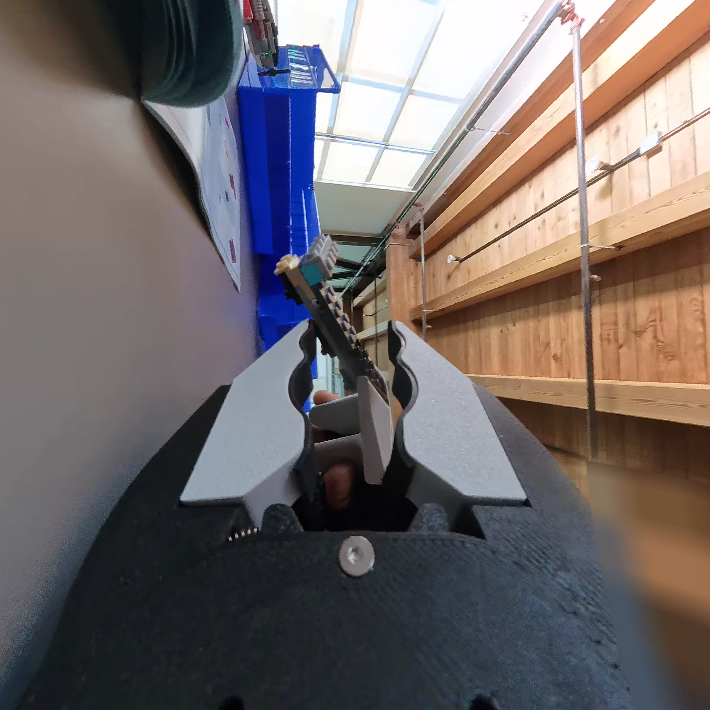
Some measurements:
farther from lens, the spot at pixel column 323, row 195 or the spot at pixel column 565, row 287: spot at pixel column 323, row 195
the spot at pixel column 351, row 6 / the spot at pixel column 273, row 448 distance (feet): 11
depth of the spot at pixel column 351, row 6 (feet): 7
3D distance between the spot at pixel column 323, row 195 and the spot at pixel column 586, row 117 (feet): 11
range to the spot at pixel column 586, row 117 (feet): 8
the spot at pixel column 281, row 234 vs the spot at pixel column 273, row 448 nearer: spot at pixel column 273, row 448
